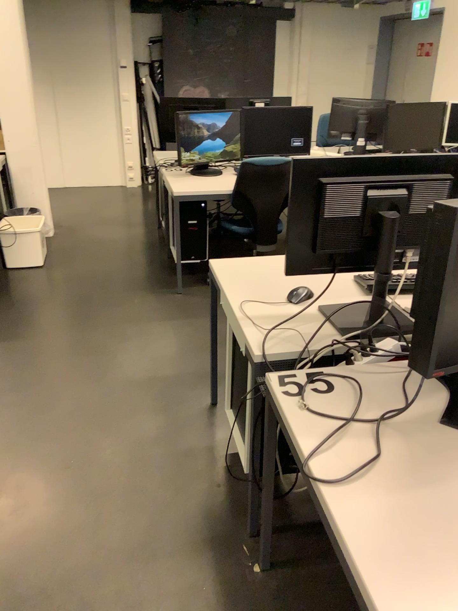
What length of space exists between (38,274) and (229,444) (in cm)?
240

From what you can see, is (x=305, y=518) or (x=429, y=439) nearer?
(x=429, y=439)

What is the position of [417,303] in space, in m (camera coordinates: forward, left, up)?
(1.03, -0.38, -0.01)

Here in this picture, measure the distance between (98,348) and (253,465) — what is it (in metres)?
1.57

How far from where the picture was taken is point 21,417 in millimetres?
2312

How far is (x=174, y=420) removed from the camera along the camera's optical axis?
7.60ft

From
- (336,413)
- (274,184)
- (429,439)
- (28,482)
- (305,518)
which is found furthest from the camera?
(274,184)

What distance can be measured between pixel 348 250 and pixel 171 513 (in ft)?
3.67

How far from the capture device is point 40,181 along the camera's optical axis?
15.0ft

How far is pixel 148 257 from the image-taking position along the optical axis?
4.25 m

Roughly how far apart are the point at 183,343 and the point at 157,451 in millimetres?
907

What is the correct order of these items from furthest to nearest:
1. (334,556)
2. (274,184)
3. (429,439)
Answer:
(274,184) > (334,556) > (429,439)

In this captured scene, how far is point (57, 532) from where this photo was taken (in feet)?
5.74

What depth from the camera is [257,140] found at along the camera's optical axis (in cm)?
390

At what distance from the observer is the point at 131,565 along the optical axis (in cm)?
163

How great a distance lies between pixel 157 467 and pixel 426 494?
1.29 metres

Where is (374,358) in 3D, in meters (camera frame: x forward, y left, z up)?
(1.45, -0.42, -0.17)

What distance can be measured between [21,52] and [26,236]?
63.6 inches

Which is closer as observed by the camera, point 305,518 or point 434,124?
point 305,518

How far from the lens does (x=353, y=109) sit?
4.57 meters

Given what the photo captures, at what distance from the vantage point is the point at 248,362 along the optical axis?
1502 mm

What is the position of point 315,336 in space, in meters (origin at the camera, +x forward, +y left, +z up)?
(1.53, -0.26, -0.11)

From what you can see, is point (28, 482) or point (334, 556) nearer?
point (334, 556)
